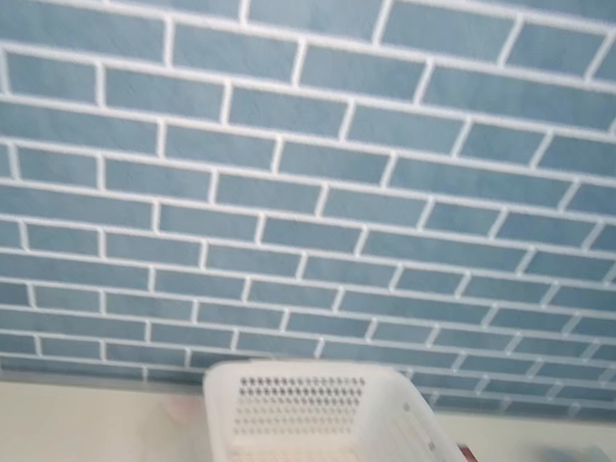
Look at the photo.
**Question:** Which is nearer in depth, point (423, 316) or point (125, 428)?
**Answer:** Should be point (125, 428).

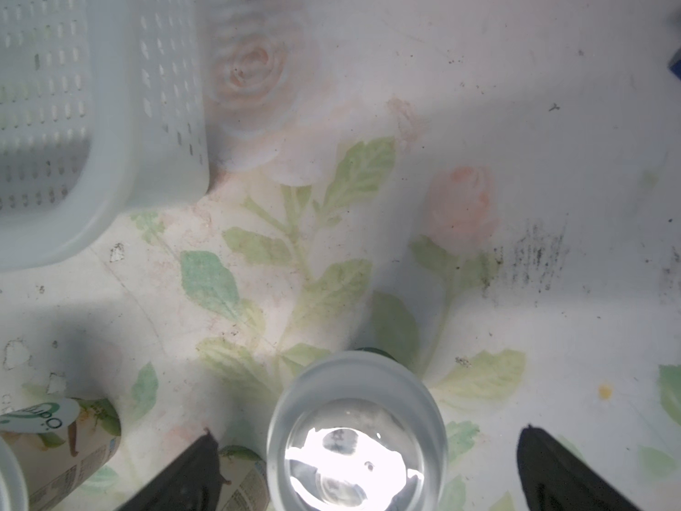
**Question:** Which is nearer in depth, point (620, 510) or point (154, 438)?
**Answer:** Should be point (620, 510).

